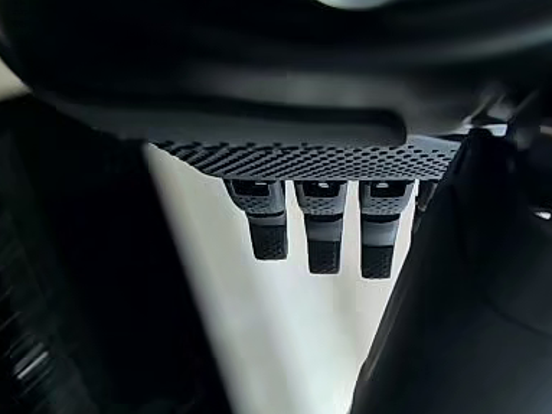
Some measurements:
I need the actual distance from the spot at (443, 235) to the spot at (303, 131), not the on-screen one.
2.6 centimetres
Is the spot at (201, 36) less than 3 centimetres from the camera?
No
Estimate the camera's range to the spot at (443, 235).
6.1 centimetres
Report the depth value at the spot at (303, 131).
6.7 centimetres
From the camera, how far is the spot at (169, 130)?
7.0 centimetres
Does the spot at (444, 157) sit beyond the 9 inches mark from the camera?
No
